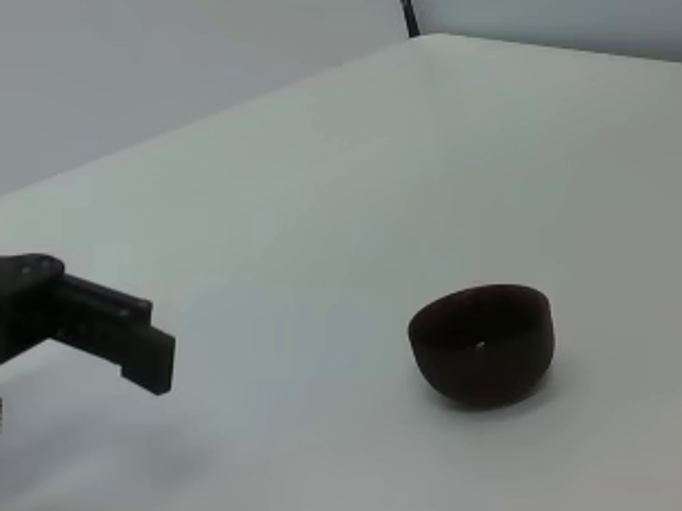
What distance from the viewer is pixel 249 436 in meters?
0.504

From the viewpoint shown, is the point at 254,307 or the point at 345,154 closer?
the point at 254,307

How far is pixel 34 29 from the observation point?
0.889 metres

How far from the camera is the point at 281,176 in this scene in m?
0.787

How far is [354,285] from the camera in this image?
0.613 metres

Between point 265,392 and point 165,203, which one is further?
point 165,203

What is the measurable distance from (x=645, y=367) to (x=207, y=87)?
54.0 centimetres

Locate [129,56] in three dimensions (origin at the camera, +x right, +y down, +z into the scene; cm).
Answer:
(-14.7, -13.9, 92.5)

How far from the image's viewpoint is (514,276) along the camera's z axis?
57.8 centimetres

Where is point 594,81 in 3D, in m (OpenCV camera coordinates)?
(0.152, -0.105, 0.813)

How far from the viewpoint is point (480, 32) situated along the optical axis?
3.152 feet

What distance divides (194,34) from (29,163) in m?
0.148

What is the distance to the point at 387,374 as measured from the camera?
524 millimetres

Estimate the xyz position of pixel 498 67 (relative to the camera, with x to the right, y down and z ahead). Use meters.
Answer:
(0.105, -0.125, 0.893)

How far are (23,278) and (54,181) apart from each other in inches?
18.25

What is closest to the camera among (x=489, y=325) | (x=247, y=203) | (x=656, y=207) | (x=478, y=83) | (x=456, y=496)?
(x=456, y=496)

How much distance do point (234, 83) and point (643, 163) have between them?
0.381m

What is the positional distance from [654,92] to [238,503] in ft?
1.334

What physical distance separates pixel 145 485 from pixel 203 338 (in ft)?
0.389

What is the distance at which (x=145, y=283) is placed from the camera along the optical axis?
681 mm

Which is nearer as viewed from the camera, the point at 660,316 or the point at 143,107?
the point at 660,316

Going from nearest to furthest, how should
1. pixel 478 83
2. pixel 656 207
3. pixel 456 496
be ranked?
pixel 456 496 < pixel 656 207 < pixel 478 83

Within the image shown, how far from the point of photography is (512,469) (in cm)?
44.2
